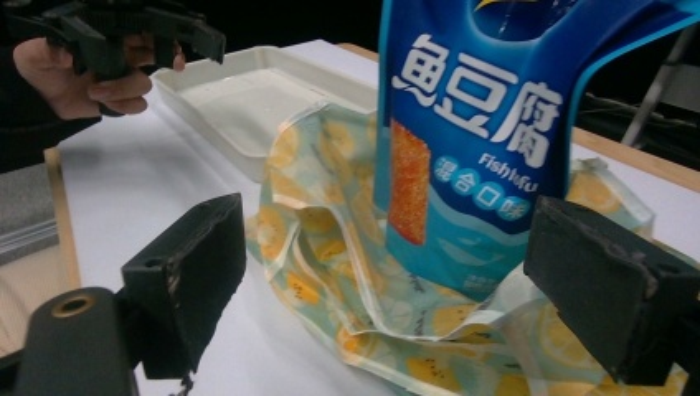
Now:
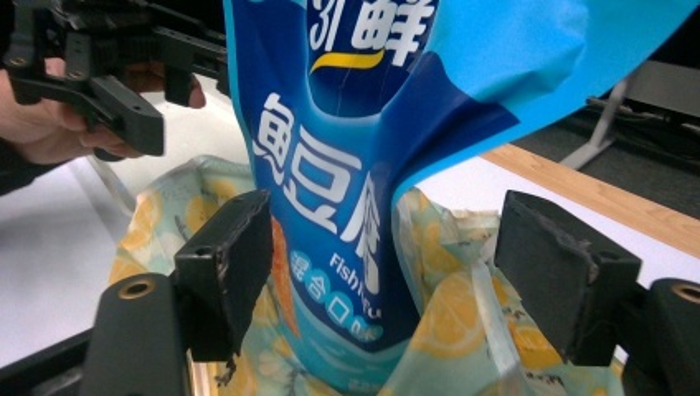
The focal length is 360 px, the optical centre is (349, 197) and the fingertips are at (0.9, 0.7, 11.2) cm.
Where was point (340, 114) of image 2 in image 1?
[504, 38]
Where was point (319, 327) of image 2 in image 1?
[457, 220]
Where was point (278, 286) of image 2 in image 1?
[403, 203]
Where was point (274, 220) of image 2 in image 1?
[416, 139]
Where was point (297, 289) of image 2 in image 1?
[439, 190]
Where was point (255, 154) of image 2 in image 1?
[394, 89]
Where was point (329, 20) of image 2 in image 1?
out of view
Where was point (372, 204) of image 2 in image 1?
[536, 102]
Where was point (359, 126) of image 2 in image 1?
[519, 48]
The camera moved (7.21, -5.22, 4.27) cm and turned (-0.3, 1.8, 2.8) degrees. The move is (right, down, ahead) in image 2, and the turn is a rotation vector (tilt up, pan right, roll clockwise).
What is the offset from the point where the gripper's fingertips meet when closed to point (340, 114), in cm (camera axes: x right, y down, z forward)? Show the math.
Same point in image 1: (504, 38)
Lens distortion: small
Corrected for the turn = (504, 38) rotated by (0.3, -1.8, -2.8) degrees = (483, 31)
Parallax in x = 483 - 340 = 143 px
Pixels from centre = 483 - 349 = 134 px
Depth = (focal length * move right - pixels from centre * move ahead) / parallax = (360 * 7.21 - 134 * 4.27) / 143 = (2595.6 - 572.18) / 143 = 2023.42 / 143 = 14.1 cm
Right of the camera = (x - centre x) * depth / focal length = (340 - 349) * 14.1 / 360 = -0.4 cm
Down from the camera = (y - centre y) * depth / focal length = (114 - 197) * 14.1 / 360 = -3.3 cm
Offset = (right, down, depth) - fingertips = (-0.4, -3.3, 14.1) - (0.9, 0.7, 11.2) = (-1.3, -4.0, 2.9) cm
Would closing now pinch that exact spot? no
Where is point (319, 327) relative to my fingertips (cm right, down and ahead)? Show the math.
Same point in image 1: (457, 220)
Lens distortion: small
Corrected for the turn = (457, 220) rotated by (0.3, -1.8, -2.8) degrees = (446, 213)
Parallax in x = 446 - 319 = 127 px
Pixels from centre = 446 - 349 = 97 px
Depth = (focal length * move right - pixels from centre * move ahead) / parallax = (360 * 7.21 - 97 * 4.27) / 127 = (2595.6 - 414.19) / 127 = 2181.41 / 127 = 17.2 cm
Right of the camera = (x - centre x) * depth / focal length = (319 - 349) * 17.2 / 360 = -1.4 cm
Down from the camera = (y - centre y) * depth / focal length = (327 - 197) * 17.2 / 360 = 6.2 cm
Offset = (right, down, depth) - fingertips = (-1.4, 6.2, 17.2) - (0.9, 0.7, 11.2) = (-2.3, 5.5, 6.0) cm
Would closing now pinch that exact spot? no
